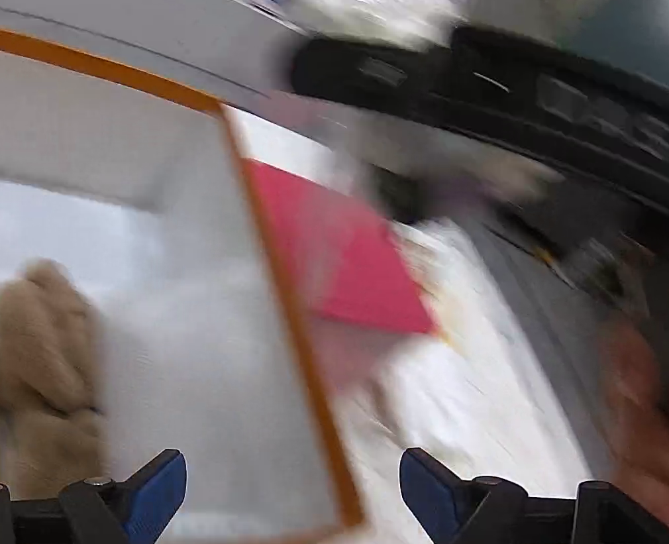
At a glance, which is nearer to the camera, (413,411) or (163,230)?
(163,230)

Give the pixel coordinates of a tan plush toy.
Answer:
(46, 349)

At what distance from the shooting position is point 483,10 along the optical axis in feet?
6.737

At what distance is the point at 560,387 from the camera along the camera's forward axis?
195.2 centimetres

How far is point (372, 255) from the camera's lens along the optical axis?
0.259 meters

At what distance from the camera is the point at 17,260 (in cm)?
23.7

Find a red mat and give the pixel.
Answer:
(344,256)

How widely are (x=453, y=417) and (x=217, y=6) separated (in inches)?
59.80

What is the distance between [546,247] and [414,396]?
3497 millimetres

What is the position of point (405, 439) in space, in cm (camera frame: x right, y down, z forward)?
(5.6, 12.6, 36.0)

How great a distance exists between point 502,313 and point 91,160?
1.953 ft

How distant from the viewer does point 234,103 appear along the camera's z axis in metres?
1.609

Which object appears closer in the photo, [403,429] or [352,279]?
[352,279]

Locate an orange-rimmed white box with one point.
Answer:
[291, 323]

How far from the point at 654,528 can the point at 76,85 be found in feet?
1.046

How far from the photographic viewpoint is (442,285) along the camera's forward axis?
0.605 metres

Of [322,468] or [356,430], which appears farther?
[356,430]

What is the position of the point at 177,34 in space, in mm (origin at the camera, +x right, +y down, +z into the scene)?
(-501, -815, 1468)

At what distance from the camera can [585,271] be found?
145.81 inches

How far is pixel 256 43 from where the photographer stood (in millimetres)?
1609
